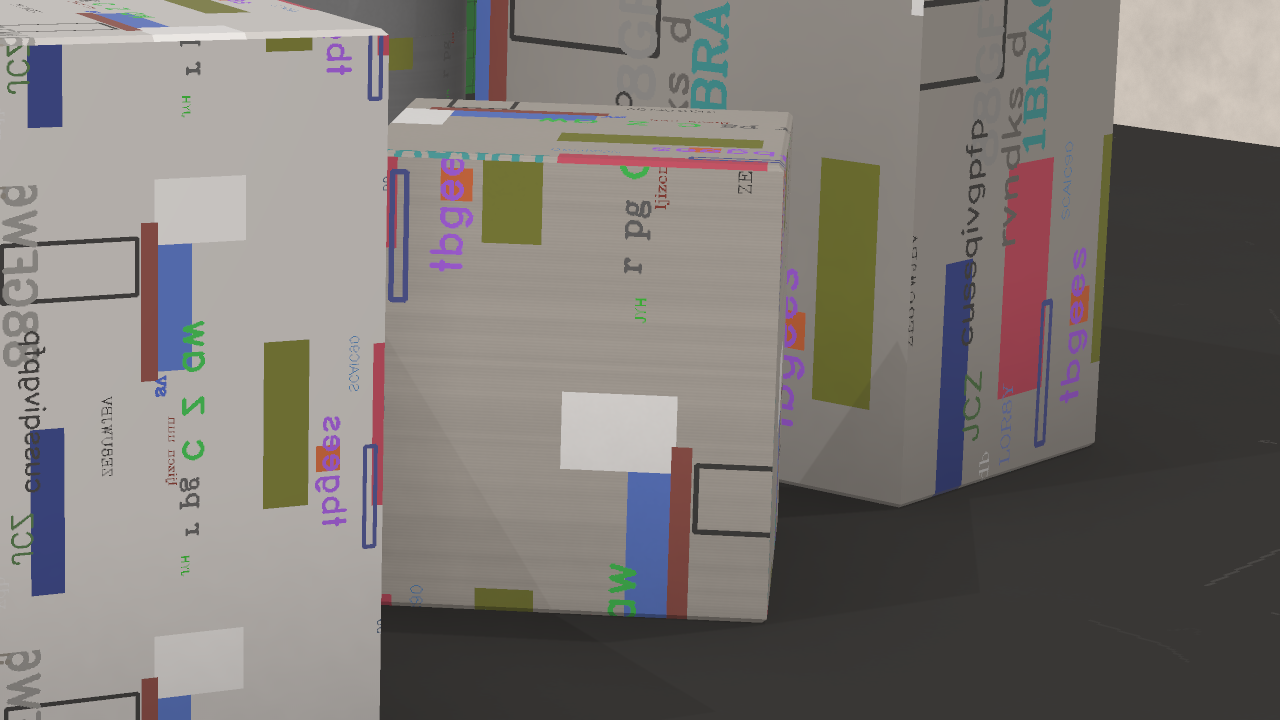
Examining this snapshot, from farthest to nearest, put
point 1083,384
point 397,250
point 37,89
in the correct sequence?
1. point 1083,384
2. point 397,250
3. point 37,89

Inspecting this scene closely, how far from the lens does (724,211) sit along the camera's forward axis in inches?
20.37

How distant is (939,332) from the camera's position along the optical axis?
60.5 centimetres

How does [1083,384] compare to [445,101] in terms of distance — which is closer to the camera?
[445,101]

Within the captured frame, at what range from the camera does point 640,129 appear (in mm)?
550

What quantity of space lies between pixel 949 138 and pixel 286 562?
19.2 centimetres

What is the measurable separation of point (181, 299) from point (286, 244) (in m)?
0.016

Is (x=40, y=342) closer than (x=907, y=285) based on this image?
Yes

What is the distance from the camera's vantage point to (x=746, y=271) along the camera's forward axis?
0.519 metres

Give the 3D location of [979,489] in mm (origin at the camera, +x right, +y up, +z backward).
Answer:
(62, -24, -620)

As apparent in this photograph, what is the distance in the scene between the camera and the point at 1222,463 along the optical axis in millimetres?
645

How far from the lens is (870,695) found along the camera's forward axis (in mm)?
496

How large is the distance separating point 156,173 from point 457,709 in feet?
0.320

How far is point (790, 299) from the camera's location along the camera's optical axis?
61.2 centimetres

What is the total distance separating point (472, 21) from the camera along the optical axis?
4.255m

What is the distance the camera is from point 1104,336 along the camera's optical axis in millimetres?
761

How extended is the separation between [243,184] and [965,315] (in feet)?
0.680

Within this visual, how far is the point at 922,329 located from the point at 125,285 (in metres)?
0.205

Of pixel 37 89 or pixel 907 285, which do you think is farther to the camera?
pixel 907 285

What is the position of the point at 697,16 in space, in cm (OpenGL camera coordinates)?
(1.0, 6.2, -61.5)

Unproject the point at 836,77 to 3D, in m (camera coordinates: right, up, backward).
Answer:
(0.034, 0.050, -0.599)

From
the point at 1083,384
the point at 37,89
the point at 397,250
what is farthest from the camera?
the point at 1083,384

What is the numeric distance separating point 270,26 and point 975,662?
0.152m
